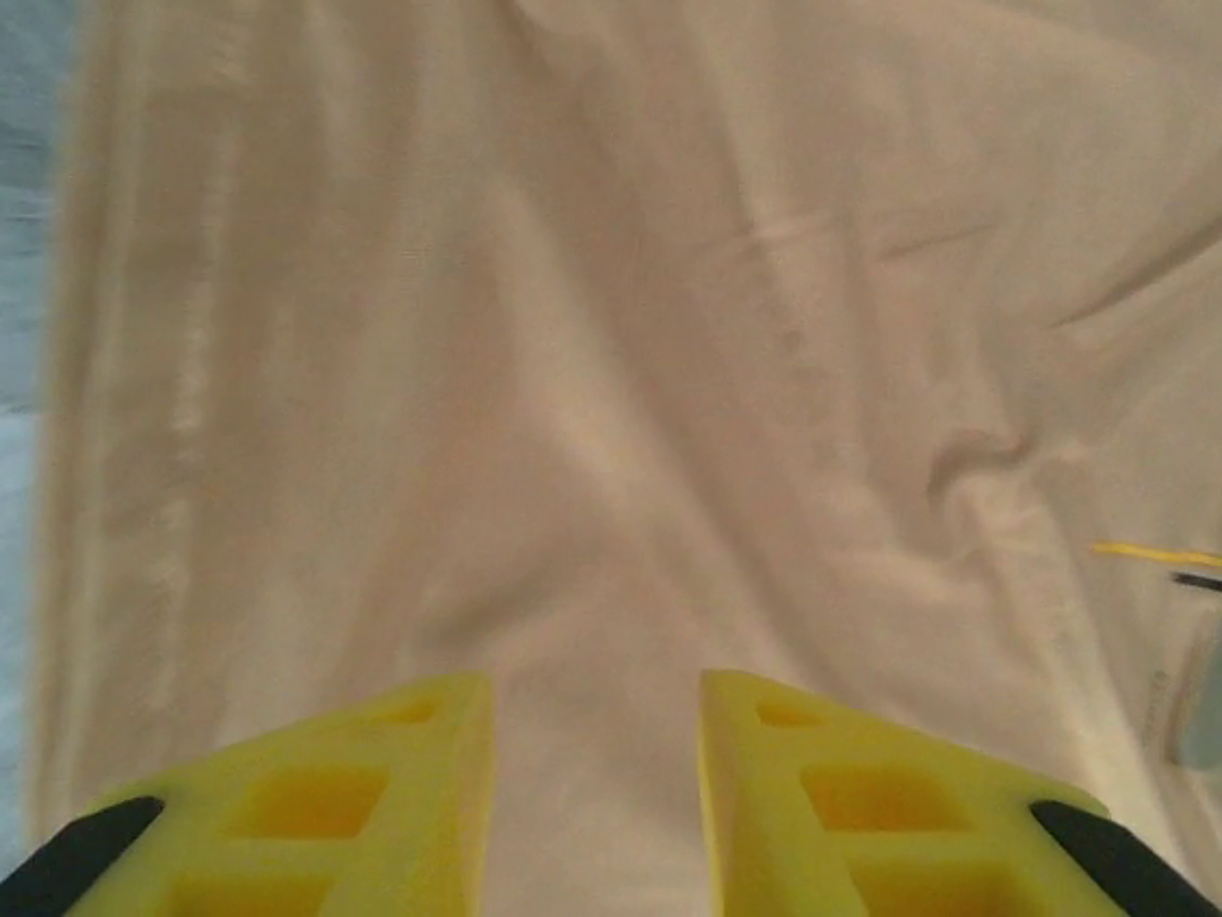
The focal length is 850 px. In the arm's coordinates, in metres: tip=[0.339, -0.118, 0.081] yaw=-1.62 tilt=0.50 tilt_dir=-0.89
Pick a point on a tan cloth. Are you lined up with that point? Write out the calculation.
Tan cloth: at (603, 289)
Going straight down, the gripper lands at: (458, 551)
Error right in the image ≈ 0.028 m
Error up in the image ≈ 0.046 m
Image right, in the arm's axes = (cos(yaw), sin(yaw)) = (cos(-1.62), sin(-1.62)) = (-0.049, -0.999)
Image up, in the arm's axes = (-sin(yaw), cos(yaw)) = (0.999, -0.049)
Move = error right × image right + error up × image up = 0.028 × (-0.049, -0.999) + 0.046 × (0.999, -0.049) = (0.045, -0.030) m
Goal = tip + move = (0.339, -0.118) + (0.045, -0.030) = (0.384, -0.148) m
Distance to move = √(0.045² + (-0.030)²) = 0.054 m
Lined up (within 0.02 m)? 0.054 ≥ 0.02, so no
